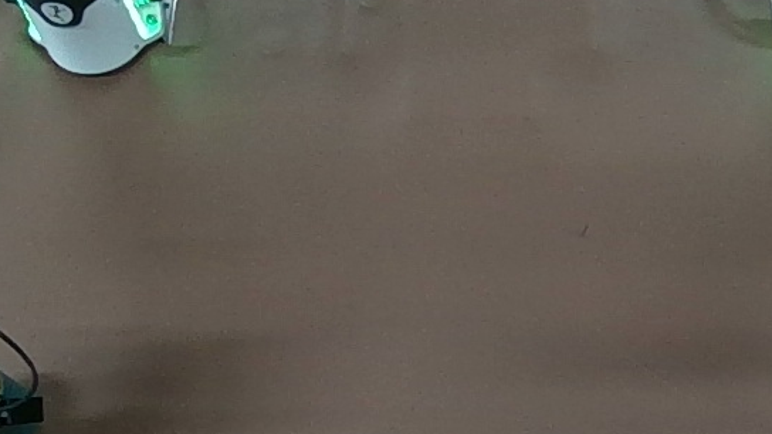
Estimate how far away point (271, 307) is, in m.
1.164
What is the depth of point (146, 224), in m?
1.211
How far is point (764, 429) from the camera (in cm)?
109.7
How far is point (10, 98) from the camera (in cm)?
127.7
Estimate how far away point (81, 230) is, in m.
1.212
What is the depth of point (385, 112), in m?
1.256
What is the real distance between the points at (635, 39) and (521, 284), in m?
0.408
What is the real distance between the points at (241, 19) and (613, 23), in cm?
52.3
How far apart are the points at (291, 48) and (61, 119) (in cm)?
32.6
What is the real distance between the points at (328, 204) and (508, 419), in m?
0.372
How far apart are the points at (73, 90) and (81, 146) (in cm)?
9.2
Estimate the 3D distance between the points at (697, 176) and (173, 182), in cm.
68.6
